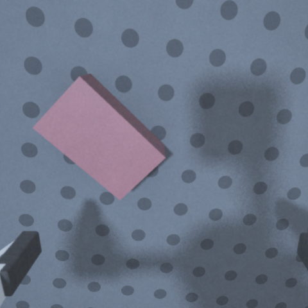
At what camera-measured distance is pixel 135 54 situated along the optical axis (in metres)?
0.144

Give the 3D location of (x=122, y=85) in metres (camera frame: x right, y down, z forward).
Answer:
(-0.017, -0.036, 0.149)

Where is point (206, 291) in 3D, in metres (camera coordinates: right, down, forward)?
(0.037, 0.098, 0.196)

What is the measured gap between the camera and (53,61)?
145 mm

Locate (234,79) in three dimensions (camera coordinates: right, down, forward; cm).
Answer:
(4.4, -4.0, 14.7)

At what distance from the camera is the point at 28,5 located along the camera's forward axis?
0.137m

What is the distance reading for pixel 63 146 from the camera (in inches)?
5.39

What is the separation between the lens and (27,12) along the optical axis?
0.453 ft

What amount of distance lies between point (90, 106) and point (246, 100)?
8.3 cm

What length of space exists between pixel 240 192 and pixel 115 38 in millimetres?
113

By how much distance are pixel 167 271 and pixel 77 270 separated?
0.198ft

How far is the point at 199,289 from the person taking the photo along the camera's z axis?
195 mm

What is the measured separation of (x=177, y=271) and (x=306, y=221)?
0.093m

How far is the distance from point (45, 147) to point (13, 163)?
21 millimetres

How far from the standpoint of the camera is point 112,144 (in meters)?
0.136

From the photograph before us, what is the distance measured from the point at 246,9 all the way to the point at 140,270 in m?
0.170

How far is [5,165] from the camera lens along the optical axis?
164mm

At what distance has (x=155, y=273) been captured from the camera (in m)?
0.190
